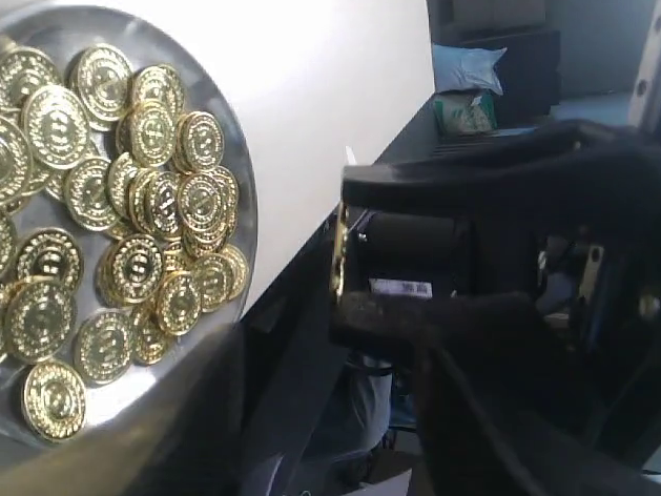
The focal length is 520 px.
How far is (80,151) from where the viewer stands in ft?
0.773

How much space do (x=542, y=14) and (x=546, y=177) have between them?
13.111ft

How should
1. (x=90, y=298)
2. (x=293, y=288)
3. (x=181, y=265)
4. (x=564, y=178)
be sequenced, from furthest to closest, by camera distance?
(x=293, y=288)
(x=181, y=265)
(x=90, y=298)
(x=564, y=178)

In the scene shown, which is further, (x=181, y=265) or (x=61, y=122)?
(x=181, y=265)

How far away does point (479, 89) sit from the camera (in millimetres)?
3563

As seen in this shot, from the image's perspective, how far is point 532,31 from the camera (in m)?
3.567

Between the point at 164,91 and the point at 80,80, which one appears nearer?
the point at 80,80

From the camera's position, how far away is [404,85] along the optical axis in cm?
68.7

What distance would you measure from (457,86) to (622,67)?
107.6 centimetres

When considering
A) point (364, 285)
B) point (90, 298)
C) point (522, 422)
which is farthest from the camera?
point (364, 285)

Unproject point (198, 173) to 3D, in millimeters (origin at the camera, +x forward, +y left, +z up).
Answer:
(301, 78, 43)

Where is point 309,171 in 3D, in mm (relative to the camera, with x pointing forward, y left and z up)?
(448, 18, 66)

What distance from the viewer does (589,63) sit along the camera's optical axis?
3.531 metres

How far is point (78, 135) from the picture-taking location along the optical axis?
0.233m

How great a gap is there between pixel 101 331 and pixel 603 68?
13.159 feet

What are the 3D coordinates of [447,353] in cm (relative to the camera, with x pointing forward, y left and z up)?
(10.2, -2.3, -2.1)

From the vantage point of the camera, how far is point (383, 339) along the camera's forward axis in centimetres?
14.8

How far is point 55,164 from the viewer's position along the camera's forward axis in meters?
0.224

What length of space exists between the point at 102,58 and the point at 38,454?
0.179 metres

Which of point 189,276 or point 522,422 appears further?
point 189,276

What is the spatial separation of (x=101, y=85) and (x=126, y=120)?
20 millimetres

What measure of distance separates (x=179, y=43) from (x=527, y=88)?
3812 mm

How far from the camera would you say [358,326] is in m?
0.151
